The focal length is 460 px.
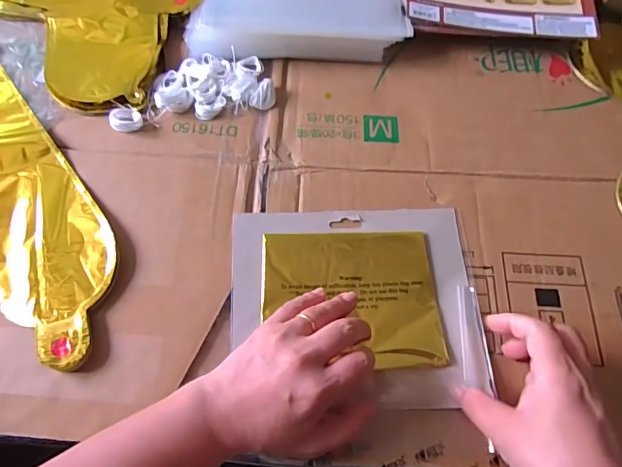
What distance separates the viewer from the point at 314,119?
456 millimetres

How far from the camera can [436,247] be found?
0.397 meters

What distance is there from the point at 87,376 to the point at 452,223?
1.065 feet

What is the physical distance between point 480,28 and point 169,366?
452 mm

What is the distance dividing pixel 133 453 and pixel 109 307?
0.130 m

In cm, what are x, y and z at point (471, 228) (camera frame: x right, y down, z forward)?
(13.9, -0.4, 40.8)

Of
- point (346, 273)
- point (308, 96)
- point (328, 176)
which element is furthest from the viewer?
point (308, 96)

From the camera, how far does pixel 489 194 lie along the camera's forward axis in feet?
1.386

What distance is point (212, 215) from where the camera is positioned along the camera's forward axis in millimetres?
402

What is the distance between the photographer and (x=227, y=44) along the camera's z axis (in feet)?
1.524

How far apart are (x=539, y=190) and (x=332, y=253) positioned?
19.9 centimetres

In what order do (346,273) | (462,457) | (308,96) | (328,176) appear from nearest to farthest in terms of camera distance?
(462,457), (346,273), (328,176), (308,96)

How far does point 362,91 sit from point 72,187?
29.9 centimetres

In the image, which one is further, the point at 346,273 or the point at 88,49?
the point at 88,49

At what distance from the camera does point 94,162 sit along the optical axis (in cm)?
42.5

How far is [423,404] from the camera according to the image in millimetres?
341

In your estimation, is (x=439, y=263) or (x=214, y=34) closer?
(x=439, y=263)

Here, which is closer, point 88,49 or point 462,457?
point 462,457

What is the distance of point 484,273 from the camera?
0.390m

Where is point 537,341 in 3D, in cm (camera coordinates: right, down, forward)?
(14.8, 7.1, 31.1)

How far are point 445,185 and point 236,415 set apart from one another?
269mm

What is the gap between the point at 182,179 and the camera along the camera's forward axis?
0.419 meters

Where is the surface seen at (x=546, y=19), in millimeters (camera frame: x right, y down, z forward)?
(244, -222, 496)
